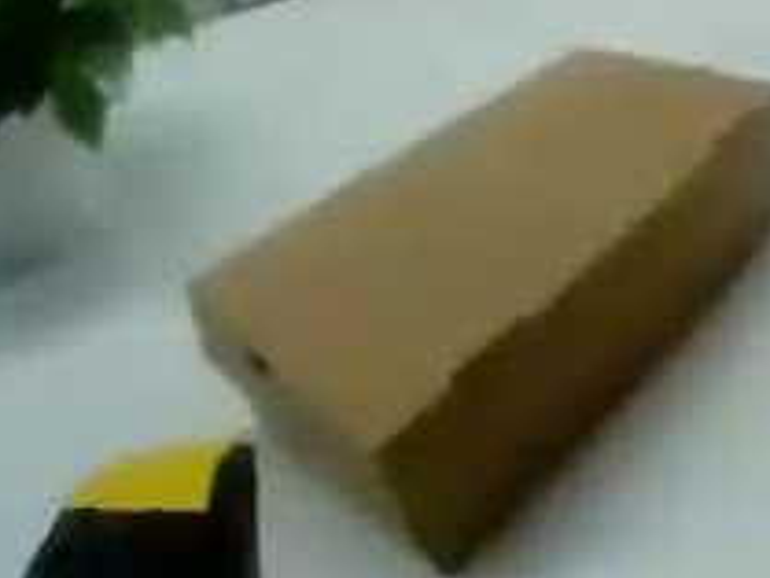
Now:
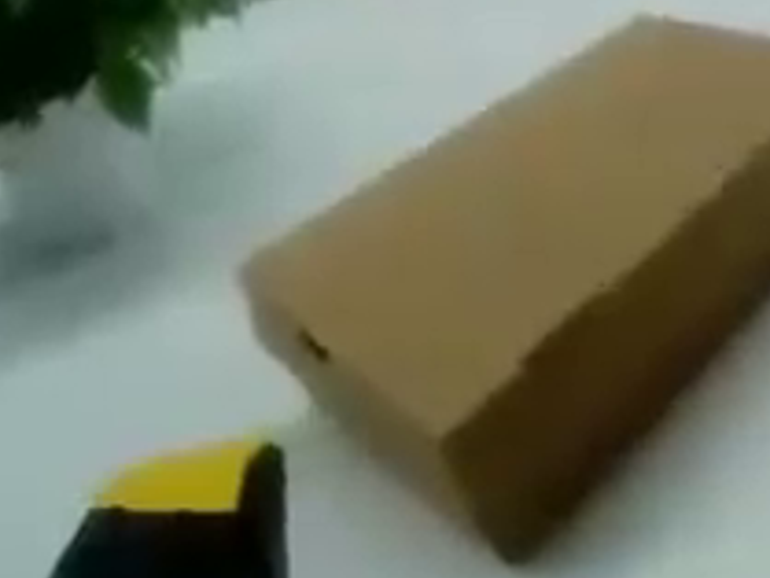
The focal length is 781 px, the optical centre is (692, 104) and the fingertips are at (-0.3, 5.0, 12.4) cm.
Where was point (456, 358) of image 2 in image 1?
[391, 374]
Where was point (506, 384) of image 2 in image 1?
[436, 401]
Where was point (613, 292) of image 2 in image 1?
[541, 314]
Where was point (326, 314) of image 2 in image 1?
[268, 330]
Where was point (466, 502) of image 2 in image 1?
[401, 513]
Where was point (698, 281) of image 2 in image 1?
[629, 303]
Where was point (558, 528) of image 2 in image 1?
[493, 538]
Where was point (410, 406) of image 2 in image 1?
[345, 421]
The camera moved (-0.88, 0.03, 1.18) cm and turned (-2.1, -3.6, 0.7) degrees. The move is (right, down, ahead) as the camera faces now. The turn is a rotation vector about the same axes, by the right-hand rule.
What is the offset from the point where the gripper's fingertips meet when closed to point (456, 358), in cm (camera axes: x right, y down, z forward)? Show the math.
In image 1: (391, 374)
Lens distortion: too large to triangulate
Estimated depth ≈ 24.6 cm
Right of the camera ≈ -8.0 cm
Down from the camera ≈ 8.6 cm
From the fingertips = (right, down, depth) - fingertips = (-8.0, 8.6, 24.6) - (-0.3, 5.0, 12.4) = (-7.7, 3.6, 12.2) cm
Between the fingers? no
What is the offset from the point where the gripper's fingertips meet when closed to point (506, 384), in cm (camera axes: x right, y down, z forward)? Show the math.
In image 1: (436, 401)
Lens distortion: too large to triangulate
Estimated depth ≈ 23.7 cm
Right of the camera ≈ -6.0 cm
Down from the camera ≈ 9.1 cm
From the fingertips = (right, down, depth) - fingertips = (-6.0, 9.1, 23.7) - (-0.3, 5.0, 12.4) = (-5.7, 4.1, 11.3) cm
Between the fingers? no
